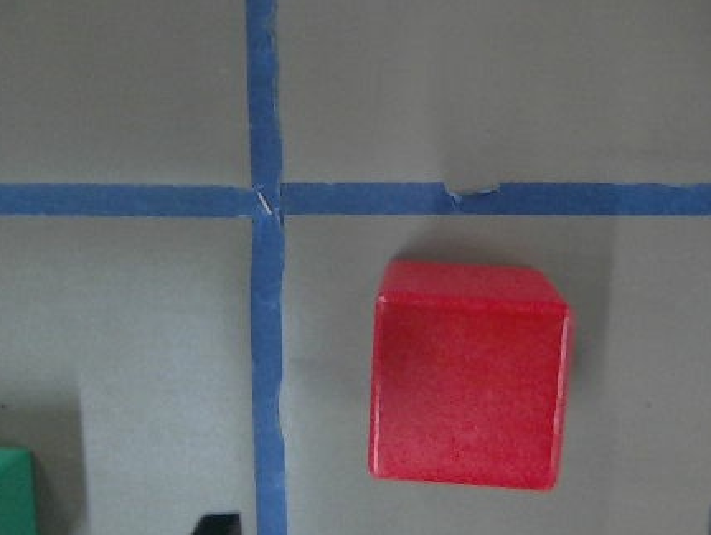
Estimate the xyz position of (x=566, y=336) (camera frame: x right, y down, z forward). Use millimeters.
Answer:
(51, 17, 183)

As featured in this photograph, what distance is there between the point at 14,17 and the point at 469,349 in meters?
0.165

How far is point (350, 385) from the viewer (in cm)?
24.3

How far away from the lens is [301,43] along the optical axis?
0.225 meters

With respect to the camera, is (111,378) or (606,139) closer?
(606,139)

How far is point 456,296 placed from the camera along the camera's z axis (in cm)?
18.9

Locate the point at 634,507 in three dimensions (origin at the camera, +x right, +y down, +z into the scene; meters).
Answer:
(0.089, 0.077, 0.240)

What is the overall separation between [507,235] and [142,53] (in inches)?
4.75

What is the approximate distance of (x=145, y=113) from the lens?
0.765 ft

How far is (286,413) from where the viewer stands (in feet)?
0.808

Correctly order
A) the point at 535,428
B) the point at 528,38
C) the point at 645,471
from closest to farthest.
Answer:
the point at 535,428, the point at 528,38, the point at 645,471

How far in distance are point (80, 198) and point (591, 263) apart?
15.6 centimetres

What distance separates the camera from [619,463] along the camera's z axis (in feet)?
0.781

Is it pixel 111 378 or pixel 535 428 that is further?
pixel 111 378

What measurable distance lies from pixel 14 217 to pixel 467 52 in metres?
0.147

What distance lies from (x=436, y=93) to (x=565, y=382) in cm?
9.2

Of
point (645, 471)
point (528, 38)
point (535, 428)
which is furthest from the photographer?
point (645, 471)

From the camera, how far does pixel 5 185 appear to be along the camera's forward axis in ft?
0.793

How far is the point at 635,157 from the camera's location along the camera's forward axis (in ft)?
0.723

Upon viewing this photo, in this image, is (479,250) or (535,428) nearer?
(535,428)

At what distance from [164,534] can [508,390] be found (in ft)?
0.445

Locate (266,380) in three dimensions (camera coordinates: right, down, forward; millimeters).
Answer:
(-28, 35, 245)

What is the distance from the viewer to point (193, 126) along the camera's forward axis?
232mm
